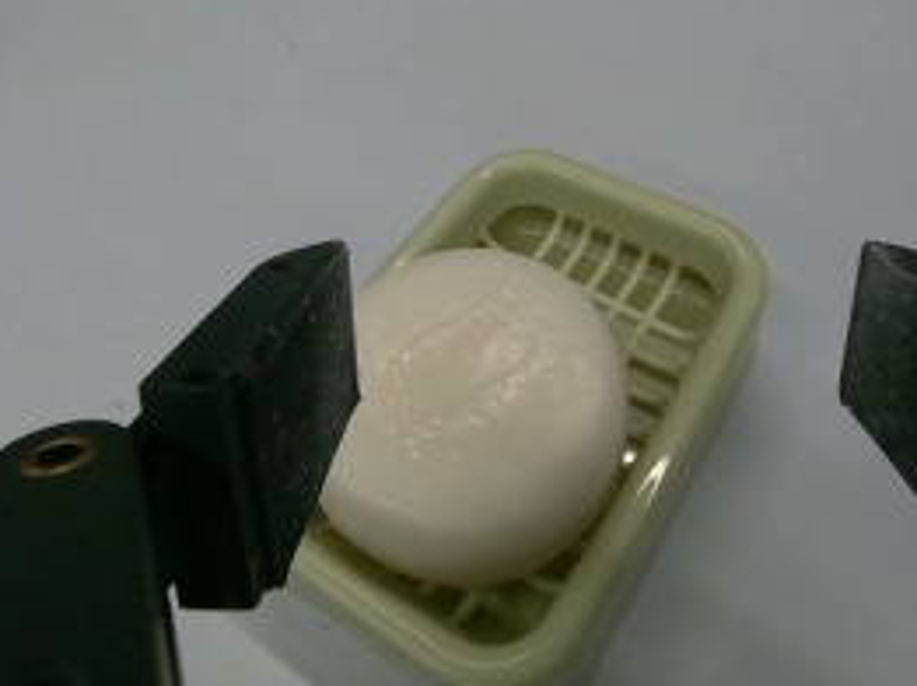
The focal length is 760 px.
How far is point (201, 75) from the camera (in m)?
0.291
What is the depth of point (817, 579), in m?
0.170
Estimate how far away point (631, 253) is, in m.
0.206
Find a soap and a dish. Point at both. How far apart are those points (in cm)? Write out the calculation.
Soap: pixel (481, 407), depth ≈ 14.2 cm
Dish: pixel (715, 348), depth ≈ 16.9 cm
Difference across the image ≈ 5.1 cm
Depth difference = 16.9 − 14.2 = 2.7 cm
Total distance = √(difference across the image² + depth difference²) = √(5.1² + 2.7²) = 5.8 cm
